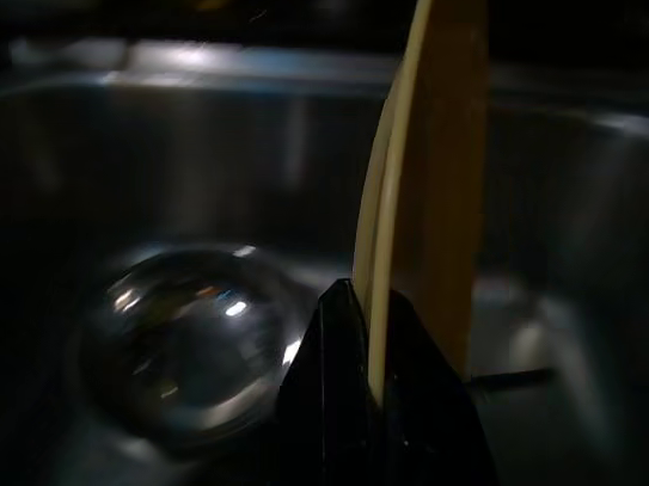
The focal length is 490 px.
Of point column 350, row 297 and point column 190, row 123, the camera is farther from point column 190, row 123.
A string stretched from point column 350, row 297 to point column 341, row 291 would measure 3 millimetres.
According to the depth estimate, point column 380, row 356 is 73 millimetres from the camera.
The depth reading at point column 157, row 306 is 392 millimetres.
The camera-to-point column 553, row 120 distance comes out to 340 millimetres.
